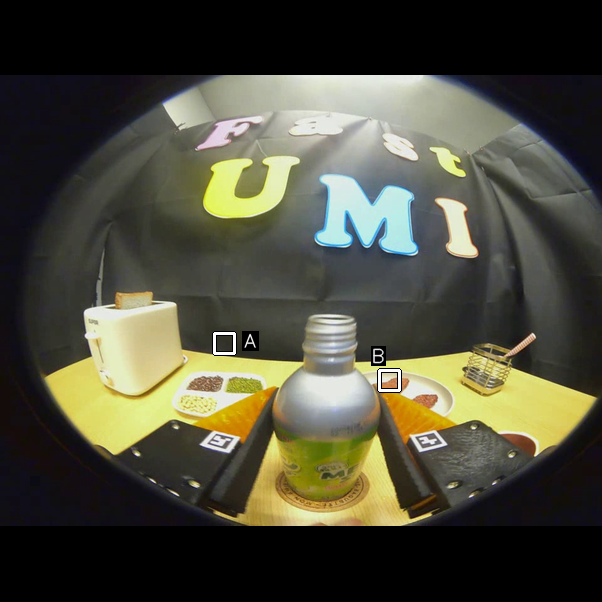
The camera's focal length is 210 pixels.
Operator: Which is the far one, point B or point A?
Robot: Point A is more distant.
